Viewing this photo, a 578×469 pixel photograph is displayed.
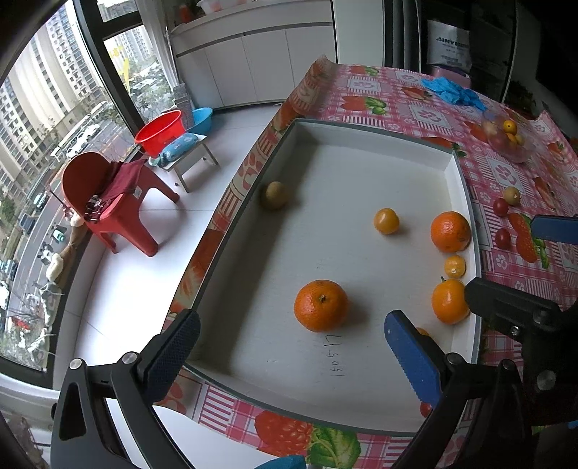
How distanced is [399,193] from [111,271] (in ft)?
4.371

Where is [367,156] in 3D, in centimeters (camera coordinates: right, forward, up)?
(9.5, 25.3, 11.3)

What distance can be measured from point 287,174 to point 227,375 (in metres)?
0.214

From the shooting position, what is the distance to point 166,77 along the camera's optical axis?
1115 millimetres

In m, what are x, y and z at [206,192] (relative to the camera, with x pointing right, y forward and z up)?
(-0.446, 1.086, 0.285)

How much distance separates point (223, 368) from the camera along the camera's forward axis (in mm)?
154

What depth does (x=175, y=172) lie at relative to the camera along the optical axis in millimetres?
1001

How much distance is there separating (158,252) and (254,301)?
0.977 m

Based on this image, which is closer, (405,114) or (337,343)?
(337,343)

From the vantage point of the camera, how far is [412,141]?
0.223 meters

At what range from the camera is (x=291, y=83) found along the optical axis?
1240 mm

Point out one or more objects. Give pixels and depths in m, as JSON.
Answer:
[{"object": "white tray", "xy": [224, 252], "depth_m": 0.178}]

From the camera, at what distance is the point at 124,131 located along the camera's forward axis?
111.6cm

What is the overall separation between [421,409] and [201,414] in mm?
177

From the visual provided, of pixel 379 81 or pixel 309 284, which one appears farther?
pixel 379 81

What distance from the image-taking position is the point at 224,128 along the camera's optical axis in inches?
54.95

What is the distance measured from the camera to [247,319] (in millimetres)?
173

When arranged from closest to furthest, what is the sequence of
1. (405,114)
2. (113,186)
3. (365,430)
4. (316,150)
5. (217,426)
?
(365,430), (217,426), (316,150), (405,114), (113,186)
